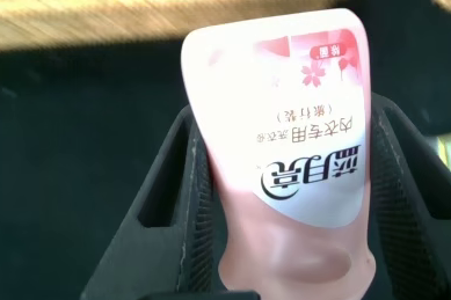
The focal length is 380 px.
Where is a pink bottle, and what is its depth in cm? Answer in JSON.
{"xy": [276, 70], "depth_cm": 9.4}
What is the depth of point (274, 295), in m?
0.113
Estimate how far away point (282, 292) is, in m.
0.113
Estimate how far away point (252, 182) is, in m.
0.103
